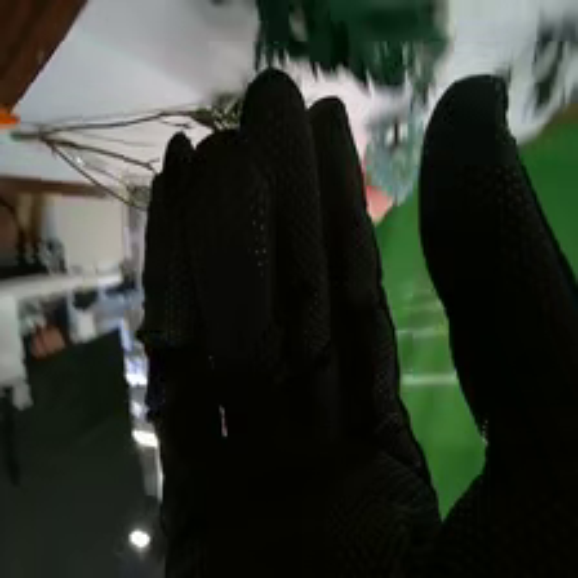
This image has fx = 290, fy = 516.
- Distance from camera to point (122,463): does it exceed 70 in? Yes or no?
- no
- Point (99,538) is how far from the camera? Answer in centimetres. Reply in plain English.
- Point (99,538) is at a depth of 79 cm.
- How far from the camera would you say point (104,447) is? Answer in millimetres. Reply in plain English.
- Along the camera's viewing axis, point (104,447) is 838 mm out.
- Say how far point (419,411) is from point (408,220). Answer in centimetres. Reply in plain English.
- Measured point to point, point (419,411) and point (408,220) are 50 cm apart.
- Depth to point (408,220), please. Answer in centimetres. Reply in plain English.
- Along the camera's viewing axis, point (408,220) is 135 cm out.
